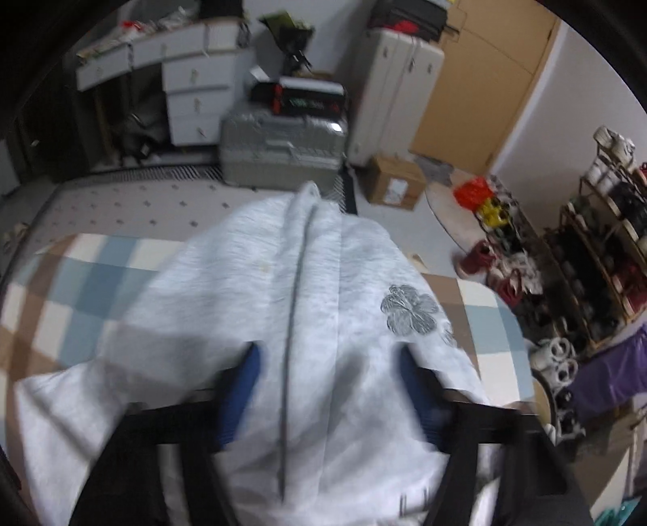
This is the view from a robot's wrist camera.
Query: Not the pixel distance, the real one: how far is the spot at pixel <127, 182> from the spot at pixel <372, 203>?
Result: Straight line: 122.9 cm.
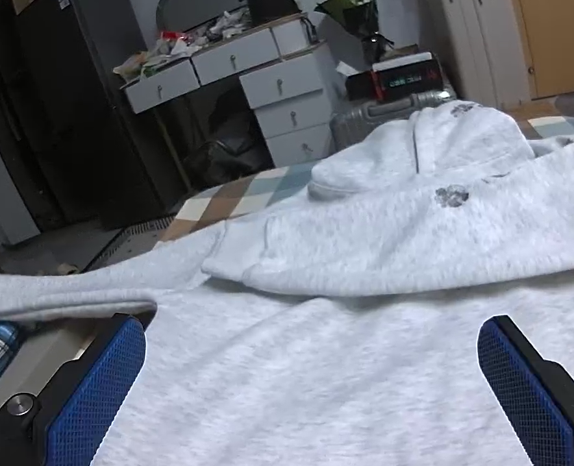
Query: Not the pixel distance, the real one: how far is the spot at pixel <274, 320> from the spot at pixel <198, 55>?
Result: Straight line: 150.5 cm.
